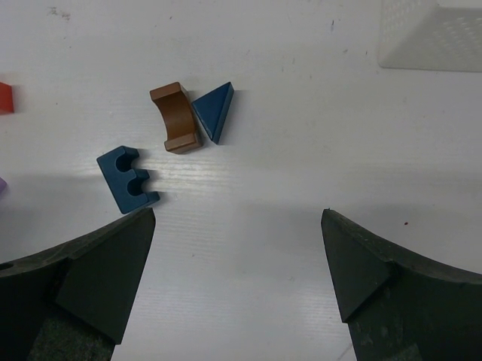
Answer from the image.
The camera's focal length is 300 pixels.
Q1. If the red block at pixel <5, 109> gets towed away from the middle of the image, which side goes first, right or left?
A1. Left

Q2. If a robot misplaced the blue triangle onto the red block at pixel <5, 109>'s location, which direction in the image fixes it, left or right?
A2. Right

Q3. If the blue notched block at pixel <124, 180> were pushed directly away from the blue triangle, would it move to the right or left in the image?
A3. Left

